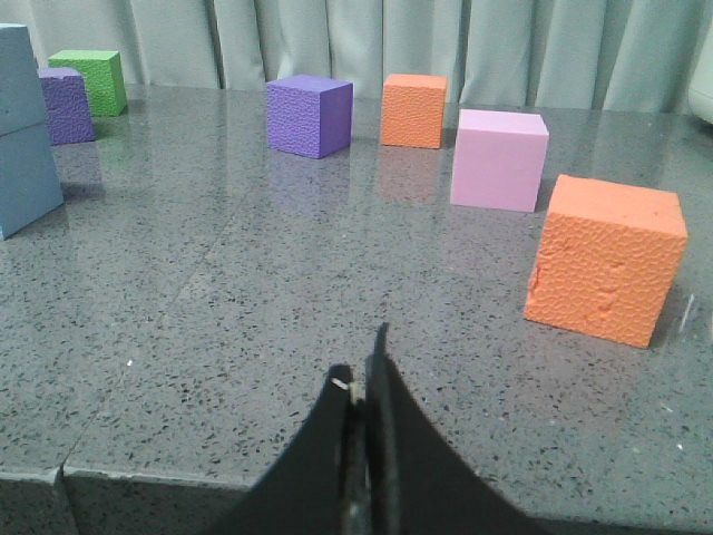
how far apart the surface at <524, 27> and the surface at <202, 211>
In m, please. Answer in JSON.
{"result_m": 0.504}
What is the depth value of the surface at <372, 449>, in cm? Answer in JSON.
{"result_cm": 9.4}
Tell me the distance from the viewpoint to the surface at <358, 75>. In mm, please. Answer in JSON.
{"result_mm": 739}
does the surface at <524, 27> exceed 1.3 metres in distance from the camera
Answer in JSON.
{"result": false}
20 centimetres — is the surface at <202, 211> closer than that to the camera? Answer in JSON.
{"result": false}
